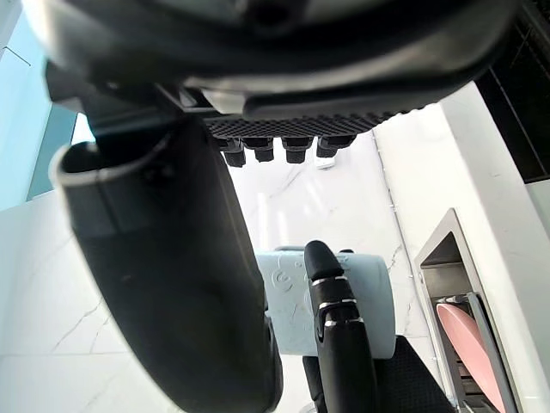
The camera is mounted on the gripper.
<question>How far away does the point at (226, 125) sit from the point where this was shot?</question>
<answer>approx. 3.1 inches</answer>
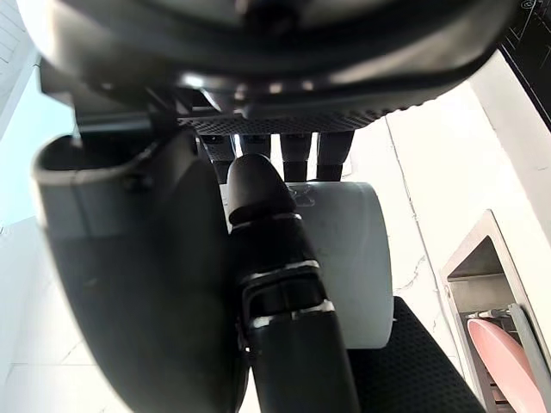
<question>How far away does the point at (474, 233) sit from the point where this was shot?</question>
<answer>approx. 13.3 inches</answer>
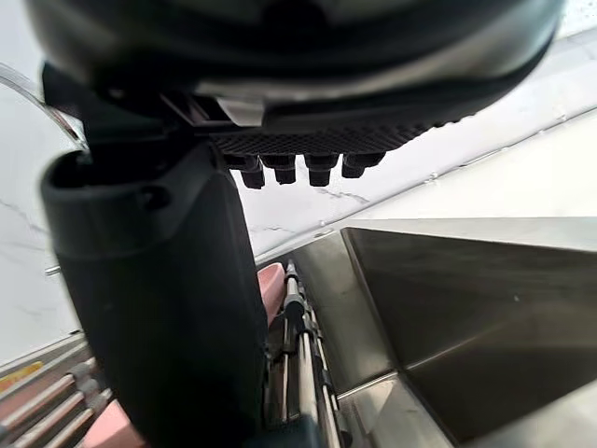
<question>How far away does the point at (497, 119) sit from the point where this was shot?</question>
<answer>approx. 19.9 inches</answer>
